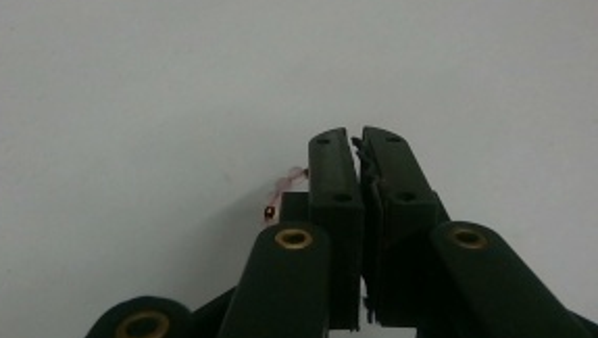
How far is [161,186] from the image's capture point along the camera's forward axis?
0.444 feet

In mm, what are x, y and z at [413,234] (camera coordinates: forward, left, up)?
(79, -20, -11)

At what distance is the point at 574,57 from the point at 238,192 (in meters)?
0.140

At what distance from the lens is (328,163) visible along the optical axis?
93 millimetres

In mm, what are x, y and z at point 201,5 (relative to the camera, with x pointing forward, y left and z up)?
(176, 38, 64)

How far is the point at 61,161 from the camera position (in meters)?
0.138

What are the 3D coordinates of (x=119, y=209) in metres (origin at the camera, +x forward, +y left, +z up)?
(0.131, 0.051, -0.012)

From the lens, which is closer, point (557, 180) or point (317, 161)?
point (317, 161)

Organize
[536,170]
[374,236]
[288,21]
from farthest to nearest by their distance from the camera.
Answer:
[288,21] → [536,170] → [374,236]

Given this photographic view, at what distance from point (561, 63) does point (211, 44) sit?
133 mm

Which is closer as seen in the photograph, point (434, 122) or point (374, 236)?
point (374, 236)

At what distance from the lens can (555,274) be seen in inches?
5.00

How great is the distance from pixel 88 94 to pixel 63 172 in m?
0.030

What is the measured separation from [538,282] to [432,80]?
110mm

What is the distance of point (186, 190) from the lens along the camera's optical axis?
0.135 metres

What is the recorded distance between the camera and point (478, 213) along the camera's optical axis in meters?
0.135

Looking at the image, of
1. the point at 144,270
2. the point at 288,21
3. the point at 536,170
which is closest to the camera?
the point at 144,270

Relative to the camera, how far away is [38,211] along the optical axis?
0.426 feet

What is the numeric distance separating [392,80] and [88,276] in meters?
0.114

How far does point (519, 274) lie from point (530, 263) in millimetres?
73

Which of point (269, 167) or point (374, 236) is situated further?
point (269, 167)

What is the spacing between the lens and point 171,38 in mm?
166

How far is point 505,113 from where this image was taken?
0.155m
